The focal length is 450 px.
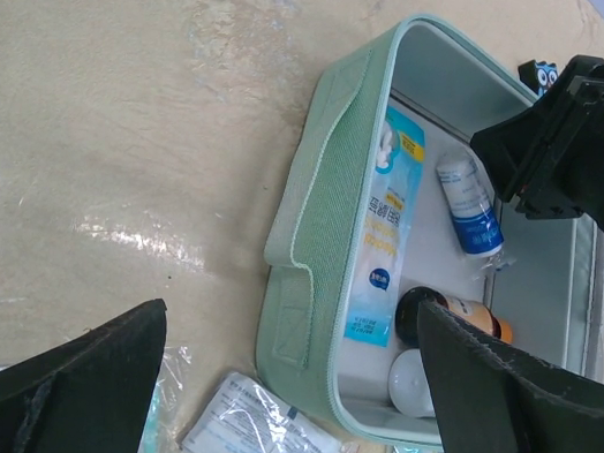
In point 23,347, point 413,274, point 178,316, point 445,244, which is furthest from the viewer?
point 445,244

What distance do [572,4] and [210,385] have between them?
62.6 cm

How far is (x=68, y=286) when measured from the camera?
0.230 metres

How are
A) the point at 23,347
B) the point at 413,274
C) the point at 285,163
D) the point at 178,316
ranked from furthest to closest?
the point at 413,274 → the point at 285,163 → the point at 178,316 → the point at 23,347

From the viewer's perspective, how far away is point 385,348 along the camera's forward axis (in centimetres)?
33.1

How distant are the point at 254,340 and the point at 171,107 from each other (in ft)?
0.493

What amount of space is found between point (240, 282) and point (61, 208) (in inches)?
4.23

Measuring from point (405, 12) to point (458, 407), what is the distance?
14.49 inches

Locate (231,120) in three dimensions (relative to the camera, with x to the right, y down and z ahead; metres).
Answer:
(-0.045, -0.068, 0.289)

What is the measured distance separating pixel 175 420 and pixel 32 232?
0.409 feet

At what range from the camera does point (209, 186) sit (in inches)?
10.91

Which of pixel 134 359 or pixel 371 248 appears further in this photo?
pixel 371 248

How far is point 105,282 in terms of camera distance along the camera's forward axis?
239 mm

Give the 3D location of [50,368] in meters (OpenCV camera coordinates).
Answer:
(-0.051, 0.029, 0.090)

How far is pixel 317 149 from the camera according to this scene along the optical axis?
25.3 cm

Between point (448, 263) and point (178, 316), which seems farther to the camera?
point (448, 263)

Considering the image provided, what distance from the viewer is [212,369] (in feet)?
0.871

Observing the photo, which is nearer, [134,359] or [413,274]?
[134,359]

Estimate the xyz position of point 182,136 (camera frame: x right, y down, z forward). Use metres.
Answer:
(-0.071, -0.054, 0.271)

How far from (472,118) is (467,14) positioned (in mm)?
143

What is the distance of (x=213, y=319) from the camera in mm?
269

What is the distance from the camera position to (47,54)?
237 mm

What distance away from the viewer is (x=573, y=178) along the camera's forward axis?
0.260 metres
